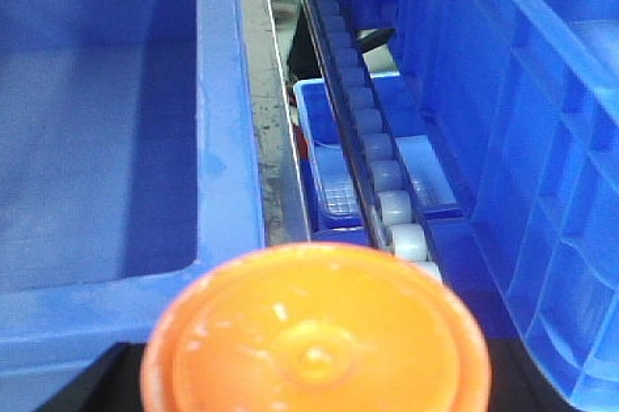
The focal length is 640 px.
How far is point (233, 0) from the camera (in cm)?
29.4
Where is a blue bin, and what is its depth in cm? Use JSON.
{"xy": [81, 168], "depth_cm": 47.4}
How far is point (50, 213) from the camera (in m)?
0.442
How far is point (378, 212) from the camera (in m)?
0.462
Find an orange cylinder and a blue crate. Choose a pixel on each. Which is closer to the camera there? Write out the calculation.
Orange cylinder: at (317, 374), depth ≈ 8.1 cm
Blue crate: at (579, 90), depth ≈ 28.3 cm
Depths: 8.1 < 28.3
Answer: orange cylinder
